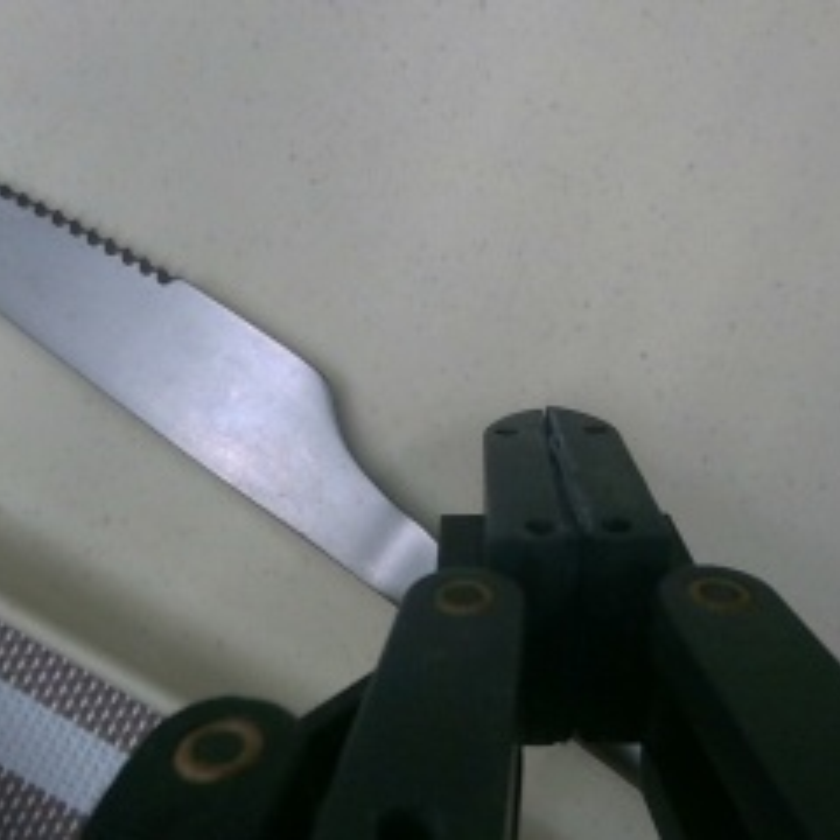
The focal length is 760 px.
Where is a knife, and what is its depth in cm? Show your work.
Position in the image: (162, 351)
Opposite edges: (68, 362), (143, 260)
Apparent size = sqrt((143 - 68)^2 + (362 - 260)^2) = 127 px
True size: about 2.0 cm
Depth = focal length * true size / apparent size = 760 * 2.0 / 127 = 12.0 cm
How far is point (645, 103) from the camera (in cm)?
11.5
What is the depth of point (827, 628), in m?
0.115
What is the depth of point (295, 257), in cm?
11.7
